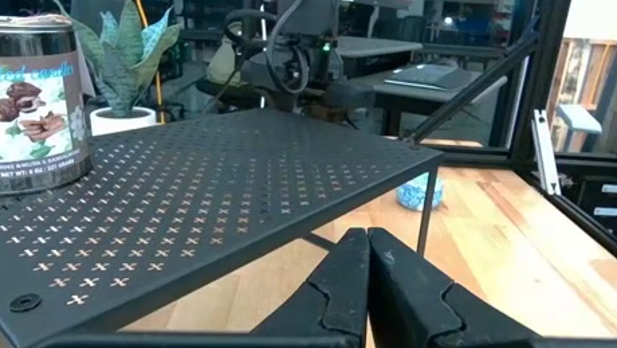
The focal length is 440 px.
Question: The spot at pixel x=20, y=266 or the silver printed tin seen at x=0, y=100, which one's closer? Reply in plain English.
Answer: Between the silver printed tin seen at x=0, y=100 and the spot at pixel x=20, y=266, the one that comes first in depth is the spot at pixel x=20, y=266.

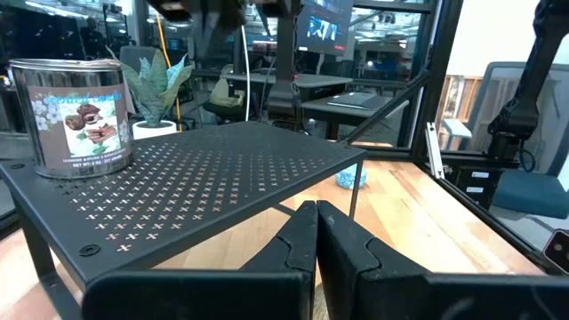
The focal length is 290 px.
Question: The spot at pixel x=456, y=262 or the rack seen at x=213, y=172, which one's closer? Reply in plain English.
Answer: Between the rack seen at x=213, y=172 and the spot at pixel x=456, y=262, the one that comes first in depth is the rack seen at x=213, y=172.

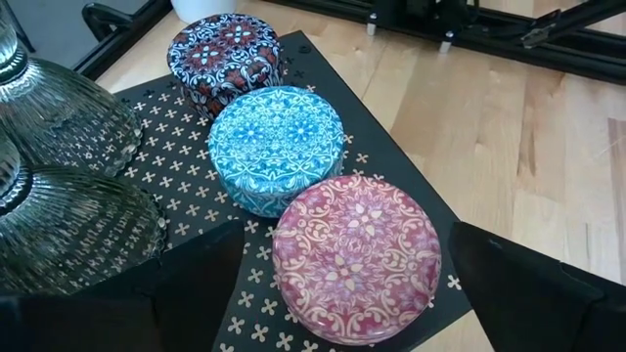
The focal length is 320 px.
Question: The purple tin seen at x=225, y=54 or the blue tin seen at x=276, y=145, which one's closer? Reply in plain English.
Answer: Between the blue tin seen at x=276, y=145 and the purple tin seen at x=225, y=54, the one that comes first in depth is the blue tin.

